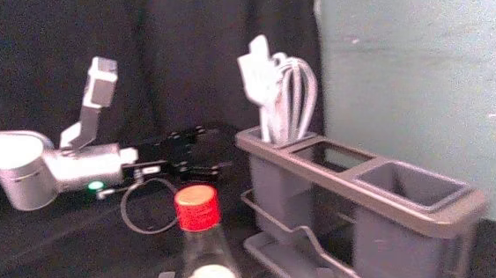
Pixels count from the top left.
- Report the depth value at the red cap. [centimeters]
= 24.0
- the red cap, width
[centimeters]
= 2.9
